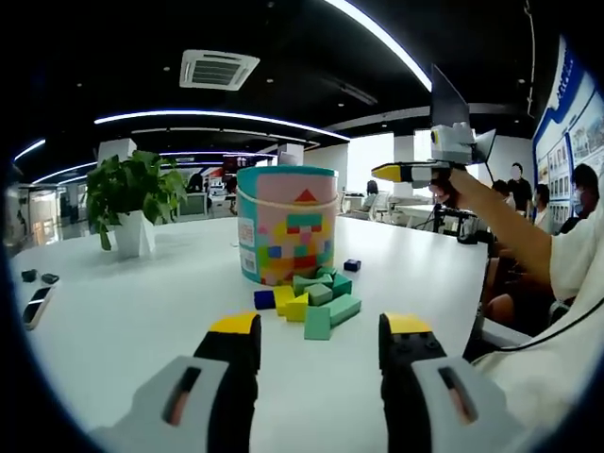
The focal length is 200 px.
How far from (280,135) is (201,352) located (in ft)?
20.62

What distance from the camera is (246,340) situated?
0.08 metres

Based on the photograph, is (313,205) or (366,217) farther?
(366,217)

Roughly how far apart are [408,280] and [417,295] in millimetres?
60

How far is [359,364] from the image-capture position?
0.536 feet

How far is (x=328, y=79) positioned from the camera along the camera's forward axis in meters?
2.66

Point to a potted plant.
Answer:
(132,203)

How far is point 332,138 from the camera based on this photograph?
5725 millimetres

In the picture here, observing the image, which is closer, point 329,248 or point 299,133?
point 329,248

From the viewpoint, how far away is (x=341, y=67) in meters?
2.26

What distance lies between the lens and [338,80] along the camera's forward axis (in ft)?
8.85

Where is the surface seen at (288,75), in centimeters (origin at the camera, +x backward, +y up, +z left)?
(-250.7, 249.7, 44.6)

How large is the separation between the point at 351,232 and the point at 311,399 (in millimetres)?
667

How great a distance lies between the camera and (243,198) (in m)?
0.32

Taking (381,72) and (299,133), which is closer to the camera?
(381,72)

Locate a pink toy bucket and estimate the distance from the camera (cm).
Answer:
[286, 222], 30.7 cm

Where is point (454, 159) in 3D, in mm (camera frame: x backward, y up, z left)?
(-251, 114, -226)

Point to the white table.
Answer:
(123,311)

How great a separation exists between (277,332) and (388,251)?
0.41 metres

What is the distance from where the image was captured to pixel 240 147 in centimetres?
597.3
